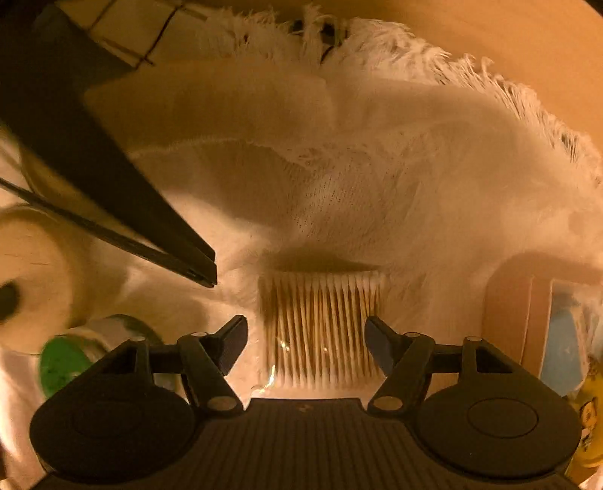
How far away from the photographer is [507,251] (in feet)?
0.482

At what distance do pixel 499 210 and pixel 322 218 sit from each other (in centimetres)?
10.2

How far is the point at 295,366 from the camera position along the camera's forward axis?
0.161 metres

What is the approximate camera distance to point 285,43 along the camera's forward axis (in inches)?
3.89

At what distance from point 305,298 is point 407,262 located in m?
0.062

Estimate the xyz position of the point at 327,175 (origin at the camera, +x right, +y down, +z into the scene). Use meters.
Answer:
(0.010, -0.038, 0.128)

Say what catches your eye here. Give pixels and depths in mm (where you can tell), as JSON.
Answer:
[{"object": "green-lidded jar", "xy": [60, 365]}, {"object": "white fringed cloth", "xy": [377, 169]}, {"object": "brown box", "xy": [528, 323], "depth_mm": 134}]

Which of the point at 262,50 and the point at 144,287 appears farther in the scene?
the point at 144,287

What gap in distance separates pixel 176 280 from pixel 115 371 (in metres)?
0.107

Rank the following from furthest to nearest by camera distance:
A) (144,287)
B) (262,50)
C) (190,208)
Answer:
(144,287), (190,208), (262,50)

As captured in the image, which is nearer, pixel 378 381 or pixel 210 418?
pixel 210 418

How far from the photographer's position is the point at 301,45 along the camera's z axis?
0.099m

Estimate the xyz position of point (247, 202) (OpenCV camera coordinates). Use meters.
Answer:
(-0.029, -0.027, 0.136)

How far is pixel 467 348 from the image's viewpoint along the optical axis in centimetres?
7.5

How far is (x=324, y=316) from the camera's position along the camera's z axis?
15.9cm

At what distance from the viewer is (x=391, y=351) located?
0.292 ft

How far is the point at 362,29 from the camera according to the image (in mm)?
94

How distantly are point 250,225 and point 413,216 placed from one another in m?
0.085
